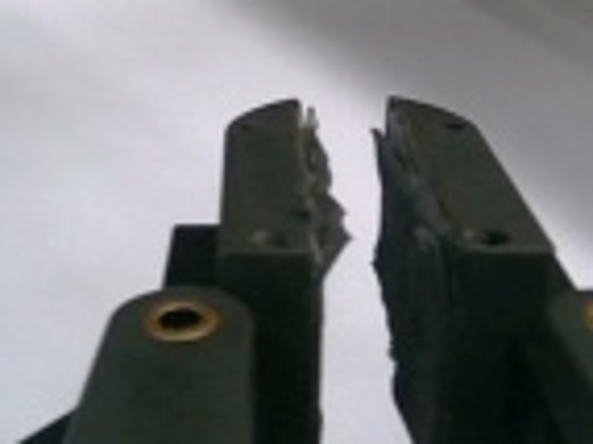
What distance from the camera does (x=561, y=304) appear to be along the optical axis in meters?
0.076

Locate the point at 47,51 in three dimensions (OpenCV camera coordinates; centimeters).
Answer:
(-8.0, -5.5, 28.2)

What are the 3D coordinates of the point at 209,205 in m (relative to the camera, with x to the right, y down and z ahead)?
(-0.024, -0.005, 0.248)

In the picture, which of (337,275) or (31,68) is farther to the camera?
(31,68)

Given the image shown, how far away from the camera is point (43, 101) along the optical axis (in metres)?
0.267

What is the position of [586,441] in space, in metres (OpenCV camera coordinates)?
(0.020, 0.015, 0.065)

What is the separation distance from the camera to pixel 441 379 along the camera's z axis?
81 mm

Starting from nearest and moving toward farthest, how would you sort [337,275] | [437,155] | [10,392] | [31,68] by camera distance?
[437,155]
[10,392]
[337,275]
[31,68]

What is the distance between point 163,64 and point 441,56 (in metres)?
0.093

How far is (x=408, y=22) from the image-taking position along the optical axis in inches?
12.18

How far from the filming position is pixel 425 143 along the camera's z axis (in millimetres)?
95

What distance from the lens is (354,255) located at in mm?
240

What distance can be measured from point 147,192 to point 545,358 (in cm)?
18.6

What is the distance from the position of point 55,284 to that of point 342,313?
0.072 m

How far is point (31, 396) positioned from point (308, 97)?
12.5 cm

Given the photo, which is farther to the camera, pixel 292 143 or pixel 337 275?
pixel 337 275

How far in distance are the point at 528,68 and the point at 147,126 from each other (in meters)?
0.129

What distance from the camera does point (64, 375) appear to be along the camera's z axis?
0.692 ft

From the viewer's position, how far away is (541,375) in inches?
2.91

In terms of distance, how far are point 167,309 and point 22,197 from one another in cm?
18.2

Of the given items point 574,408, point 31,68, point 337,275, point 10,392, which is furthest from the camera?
point 31,68

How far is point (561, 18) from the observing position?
321 millimetres

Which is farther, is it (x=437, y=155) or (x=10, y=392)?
(x=10, y=392)
